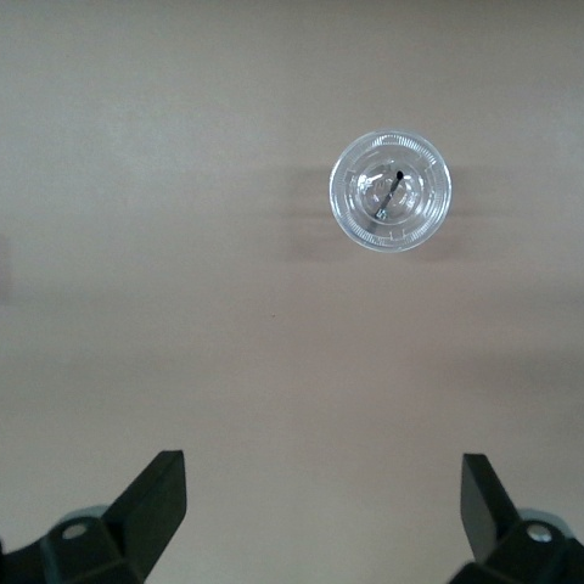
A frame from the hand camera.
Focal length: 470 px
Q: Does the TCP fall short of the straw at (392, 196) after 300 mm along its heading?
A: No.
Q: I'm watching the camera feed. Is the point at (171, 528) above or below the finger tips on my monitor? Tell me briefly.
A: In the image, the point at (171, 528) is below the finger tips.
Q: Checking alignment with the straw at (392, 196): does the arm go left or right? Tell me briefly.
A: Should be right.
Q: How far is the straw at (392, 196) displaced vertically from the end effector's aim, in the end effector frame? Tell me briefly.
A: Roughly 113 mm up.
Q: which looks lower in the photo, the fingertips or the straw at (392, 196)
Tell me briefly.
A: In the photo, the fingertips appear lower than the straw at (392, 196).
